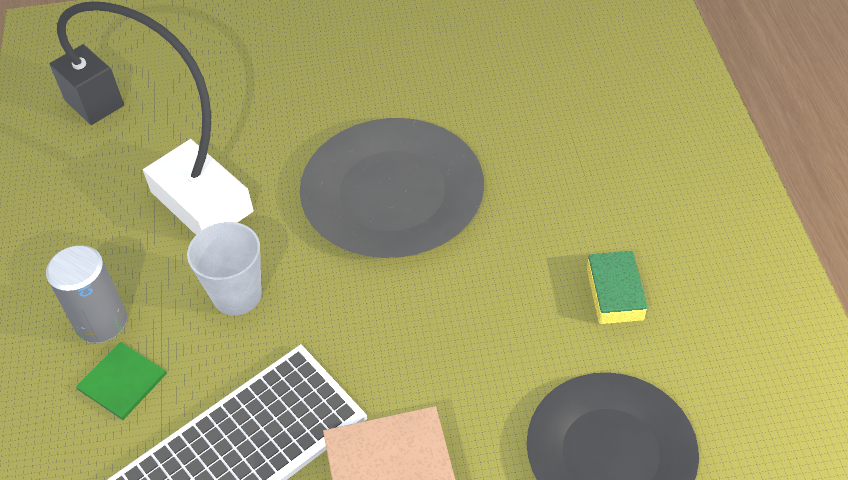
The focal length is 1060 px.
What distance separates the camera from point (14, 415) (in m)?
1.261

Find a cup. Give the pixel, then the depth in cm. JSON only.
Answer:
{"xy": [227, 259], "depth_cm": 134.8}

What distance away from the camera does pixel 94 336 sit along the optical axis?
1303 mm

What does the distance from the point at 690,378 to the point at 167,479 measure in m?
0.619

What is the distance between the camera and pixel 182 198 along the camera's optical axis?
139.4 cm

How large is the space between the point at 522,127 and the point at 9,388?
2.523ft

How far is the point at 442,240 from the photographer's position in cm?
138.1

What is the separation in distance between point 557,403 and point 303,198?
0.452 meters

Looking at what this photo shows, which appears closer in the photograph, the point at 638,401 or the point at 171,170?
the point at 638,401

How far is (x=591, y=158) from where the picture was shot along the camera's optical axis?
1.481m

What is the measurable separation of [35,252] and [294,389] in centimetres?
43.1

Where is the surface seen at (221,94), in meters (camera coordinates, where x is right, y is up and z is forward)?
(-0.304, 0.218, 1.586)

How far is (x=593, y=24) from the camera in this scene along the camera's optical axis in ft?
5.424

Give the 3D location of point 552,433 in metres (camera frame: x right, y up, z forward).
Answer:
(0.147, -0.222, 1.210)

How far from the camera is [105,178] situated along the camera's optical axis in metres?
1.490

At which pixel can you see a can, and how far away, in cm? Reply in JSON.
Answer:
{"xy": [87, 293], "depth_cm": 123.9}

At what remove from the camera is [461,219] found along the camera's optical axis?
55.25 inches

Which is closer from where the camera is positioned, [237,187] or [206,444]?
[206,444]
